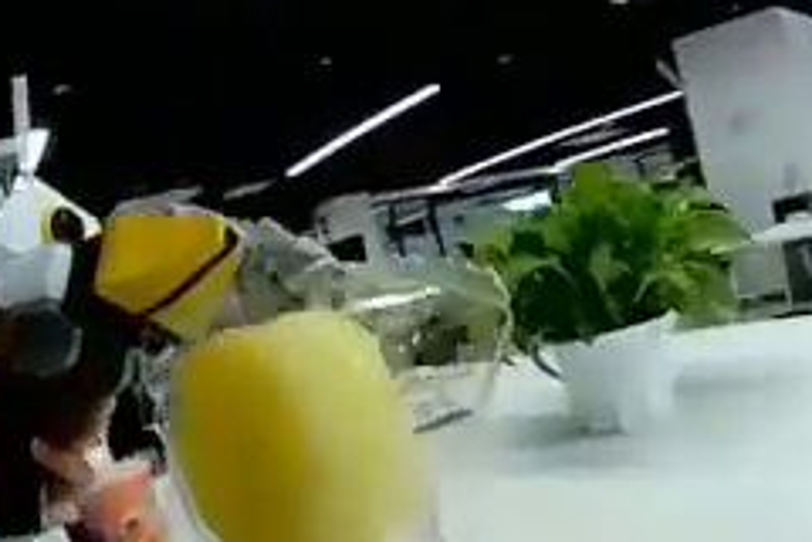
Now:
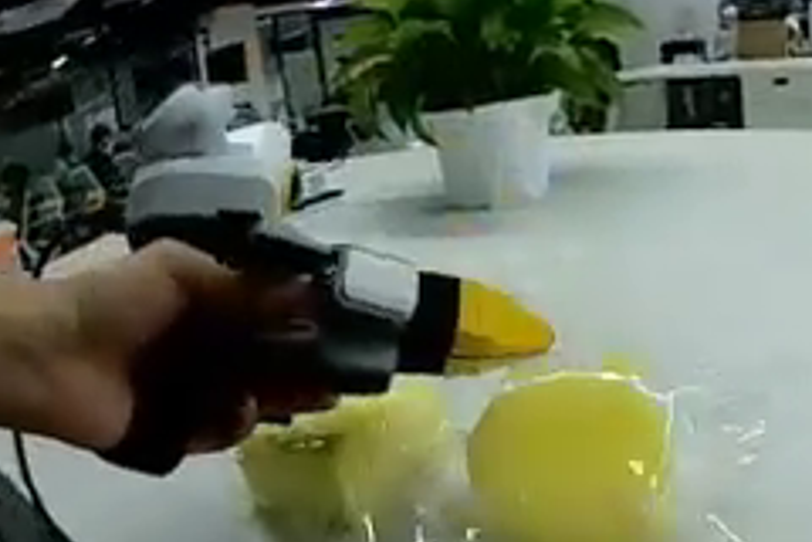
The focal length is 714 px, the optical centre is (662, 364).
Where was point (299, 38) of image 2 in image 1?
[417, 223]
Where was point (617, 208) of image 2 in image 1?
[744, 427]
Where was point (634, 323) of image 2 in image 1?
out of view
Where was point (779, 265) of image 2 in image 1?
out of view
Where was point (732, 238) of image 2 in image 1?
out of view
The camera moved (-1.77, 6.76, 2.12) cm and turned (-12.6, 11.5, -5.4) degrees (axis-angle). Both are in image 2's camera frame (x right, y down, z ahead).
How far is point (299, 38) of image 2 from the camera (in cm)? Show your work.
Match in image 1: (417, 223)
Lens distortion: too large to triangulate
Depth ~ 513.8 cm
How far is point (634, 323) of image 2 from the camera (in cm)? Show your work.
Match in image 1: out of view, so can't triangulate
Depth ~ 47.8 cm
